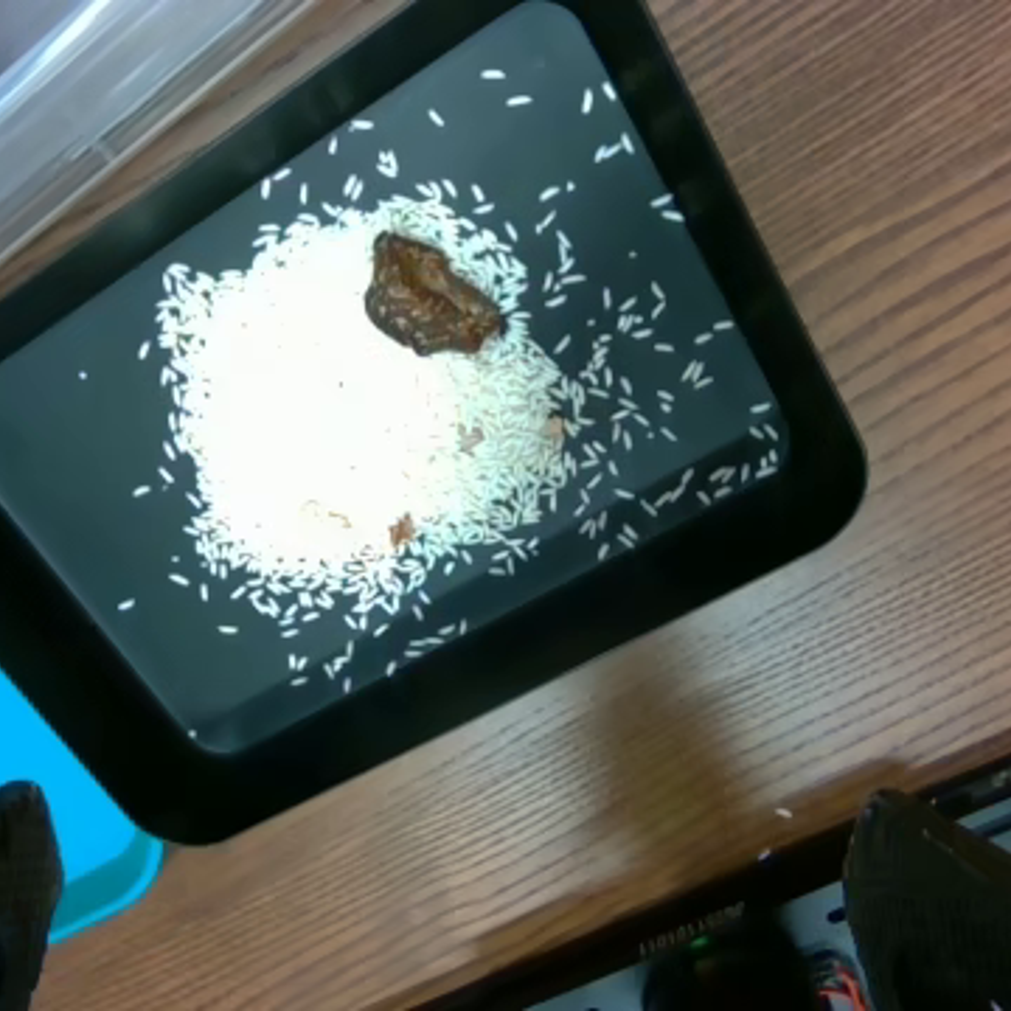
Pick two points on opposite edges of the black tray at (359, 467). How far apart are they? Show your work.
Actual span ≈ 19.9 cm
Opposite edges: (203, 155), (482, 712)
Span in the image = √((482 − 203)² + (712 − 155)²) = 623 px
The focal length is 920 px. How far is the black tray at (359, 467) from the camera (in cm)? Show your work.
Distance = focal length × actual span ÷ span in the image = 920 × 19.9 ÷ 623 = 29.4 cm
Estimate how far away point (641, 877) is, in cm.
36.1
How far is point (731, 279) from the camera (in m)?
0.28
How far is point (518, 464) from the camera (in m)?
0.30
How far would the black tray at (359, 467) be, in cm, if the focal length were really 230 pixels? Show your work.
Distance = focal length × actual span ÷ span in the image = 230 × 19.9 ÷ 623 = 7.3 cm
